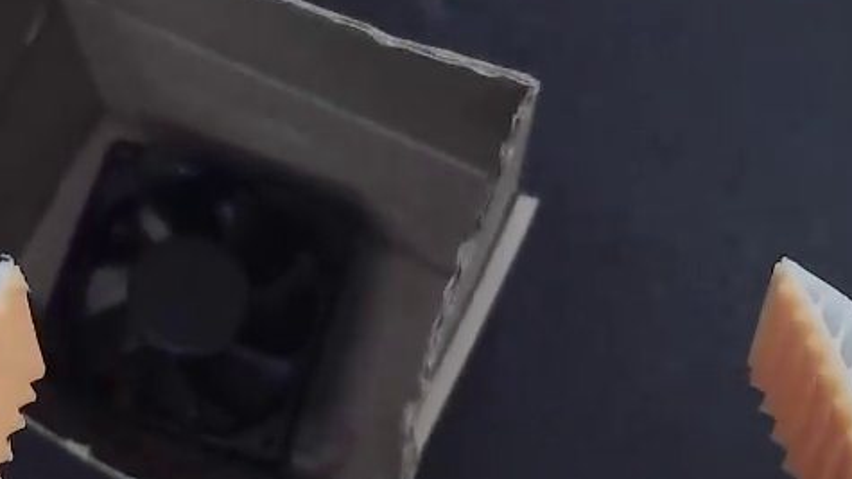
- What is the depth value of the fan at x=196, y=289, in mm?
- 330 millimeters
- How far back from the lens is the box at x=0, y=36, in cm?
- 29.1 centimeters
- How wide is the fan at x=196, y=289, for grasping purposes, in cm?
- 9.5 centimeters
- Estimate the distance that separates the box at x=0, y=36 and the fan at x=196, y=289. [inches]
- 4.3 inches
